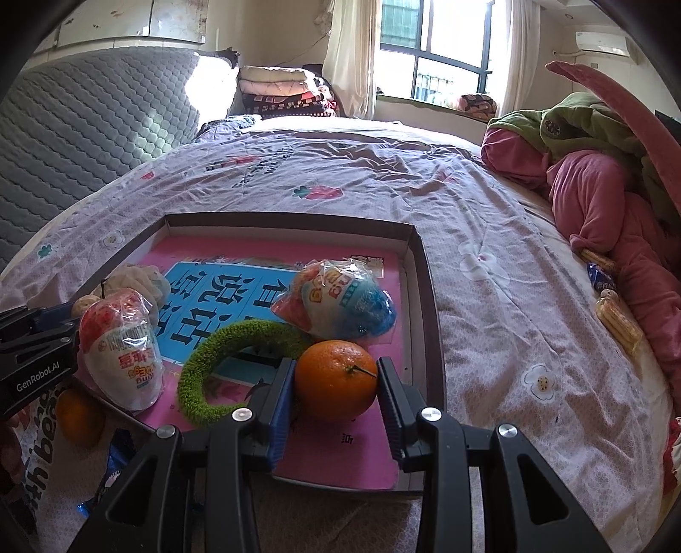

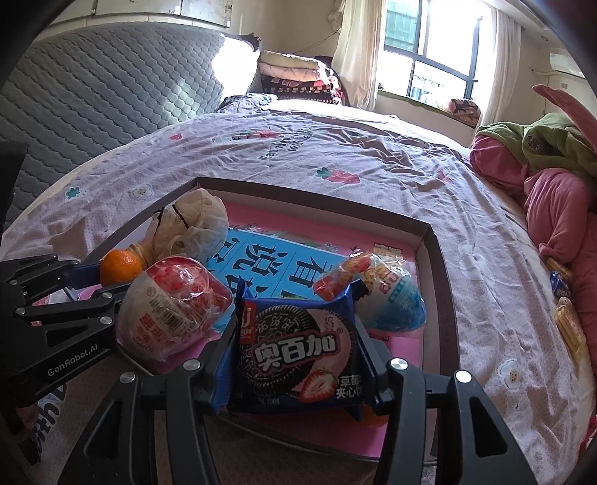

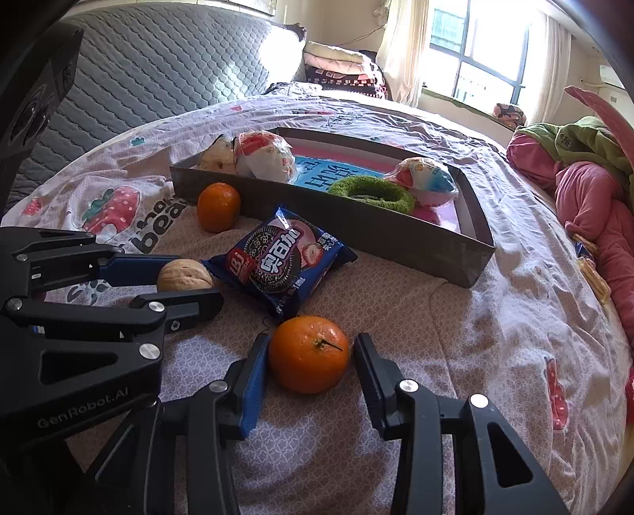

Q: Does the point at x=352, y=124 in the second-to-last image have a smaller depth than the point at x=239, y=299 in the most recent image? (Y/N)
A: N.
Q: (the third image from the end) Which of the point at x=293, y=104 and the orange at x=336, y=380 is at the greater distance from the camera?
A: The point at x=293, y=104.
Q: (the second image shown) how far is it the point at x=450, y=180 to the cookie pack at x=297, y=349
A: ~52.9 cm.
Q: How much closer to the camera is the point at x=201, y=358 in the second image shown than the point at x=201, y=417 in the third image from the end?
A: 2.6 cm.
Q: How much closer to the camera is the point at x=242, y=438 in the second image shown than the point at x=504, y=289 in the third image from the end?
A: 12.9 cm.
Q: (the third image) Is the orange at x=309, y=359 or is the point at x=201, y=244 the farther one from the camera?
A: The point at x=201, y=244.
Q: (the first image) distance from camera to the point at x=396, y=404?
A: ~8.1 cm.
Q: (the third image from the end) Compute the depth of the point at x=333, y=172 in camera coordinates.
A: ~43.8 cm.
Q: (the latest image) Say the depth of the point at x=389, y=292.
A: ~14.7 cm.
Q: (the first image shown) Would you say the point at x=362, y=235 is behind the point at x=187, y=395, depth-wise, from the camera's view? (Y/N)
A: Y.
